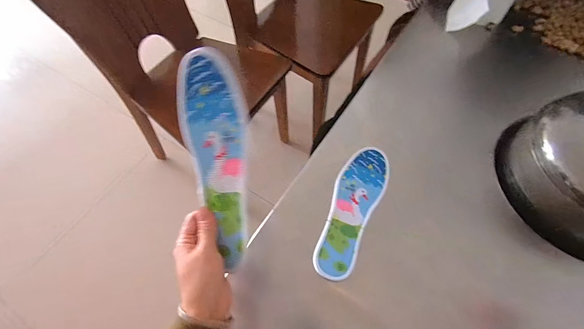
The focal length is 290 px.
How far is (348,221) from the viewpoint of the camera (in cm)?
46.7

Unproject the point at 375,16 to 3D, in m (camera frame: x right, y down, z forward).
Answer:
(0.308, -0.550, 1.079)

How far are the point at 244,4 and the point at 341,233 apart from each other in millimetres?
886

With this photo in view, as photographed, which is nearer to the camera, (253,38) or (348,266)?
(348,266)

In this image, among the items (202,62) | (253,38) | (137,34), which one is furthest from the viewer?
(253,38)

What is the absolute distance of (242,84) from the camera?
1.167m

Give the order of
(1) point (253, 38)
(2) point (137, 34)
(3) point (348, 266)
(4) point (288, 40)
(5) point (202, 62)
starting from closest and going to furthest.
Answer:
(5) point (202, 62), (3) point (348, 266), (2) point (137, 34), (1) point (253, 38), (4) point (288, 40)

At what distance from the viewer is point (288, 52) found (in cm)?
127.5

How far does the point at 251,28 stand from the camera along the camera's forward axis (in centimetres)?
106.7

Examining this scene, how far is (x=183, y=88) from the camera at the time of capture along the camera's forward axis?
1.057 feet

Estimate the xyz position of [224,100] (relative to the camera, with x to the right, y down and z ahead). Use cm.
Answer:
(-7.3, -6.9, 31.1)

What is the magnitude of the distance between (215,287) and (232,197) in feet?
0.308

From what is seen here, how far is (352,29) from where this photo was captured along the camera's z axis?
1171 millimetres

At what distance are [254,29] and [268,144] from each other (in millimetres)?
441

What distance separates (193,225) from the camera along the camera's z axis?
33.4 centimetres

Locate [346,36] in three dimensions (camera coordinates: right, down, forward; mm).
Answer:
(226, -531, 1206)

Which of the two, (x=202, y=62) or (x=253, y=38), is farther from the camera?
(x=253, y=38)

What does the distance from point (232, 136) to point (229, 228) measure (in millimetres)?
103

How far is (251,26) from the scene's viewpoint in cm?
106.5

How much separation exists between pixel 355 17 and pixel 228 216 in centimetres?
106.1

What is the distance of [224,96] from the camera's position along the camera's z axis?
310mm

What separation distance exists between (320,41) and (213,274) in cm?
121.4
